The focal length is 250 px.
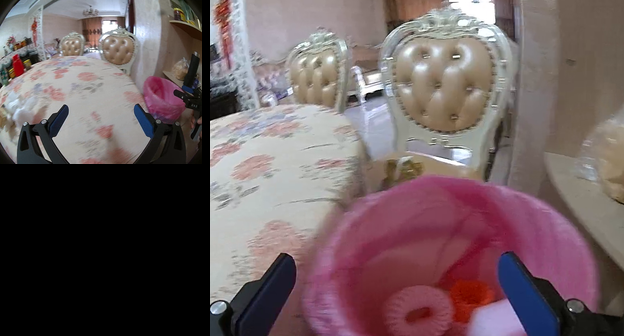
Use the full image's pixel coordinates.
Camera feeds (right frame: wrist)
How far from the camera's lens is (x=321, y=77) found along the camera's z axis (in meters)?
1.24

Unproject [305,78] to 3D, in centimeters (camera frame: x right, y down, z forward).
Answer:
(-64.5, -53.9, 128.5)

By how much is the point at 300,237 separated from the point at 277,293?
16.2cm

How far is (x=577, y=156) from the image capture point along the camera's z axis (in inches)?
12.00

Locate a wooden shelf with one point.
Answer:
(610,243)

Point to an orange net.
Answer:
(471, 293)

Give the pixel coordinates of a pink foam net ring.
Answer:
[420,313]

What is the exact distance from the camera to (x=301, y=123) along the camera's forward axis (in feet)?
1.99

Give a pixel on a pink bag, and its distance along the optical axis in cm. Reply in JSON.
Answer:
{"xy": [450, 275], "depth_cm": 33.1}

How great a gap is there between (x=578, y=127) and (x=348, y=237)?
0.32m

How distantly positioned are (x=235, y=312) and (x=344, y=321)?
0.09 metres

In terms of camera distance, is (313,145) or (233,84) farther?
(233,84)

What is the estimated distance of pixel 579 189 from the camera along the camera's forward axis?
24.4 centimetres

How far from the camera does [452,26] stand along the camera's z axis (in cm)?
83.7

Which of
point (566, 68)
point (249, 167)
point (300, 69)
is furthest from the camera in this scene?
point (300, 69)

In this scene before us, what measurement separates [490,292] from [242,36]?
9.310 ft

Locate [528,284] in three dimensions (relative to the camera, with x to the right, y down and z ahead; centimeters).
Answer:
(4.4, 4.3, 8.1)

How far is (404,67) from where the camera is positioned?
93.2 cm

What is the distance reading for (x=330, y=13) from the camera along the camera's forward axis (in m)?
3.80

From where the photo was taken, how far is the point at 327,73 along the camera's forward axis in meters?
1.23

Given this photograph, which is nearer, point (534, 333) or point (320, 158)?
point (534, 333)
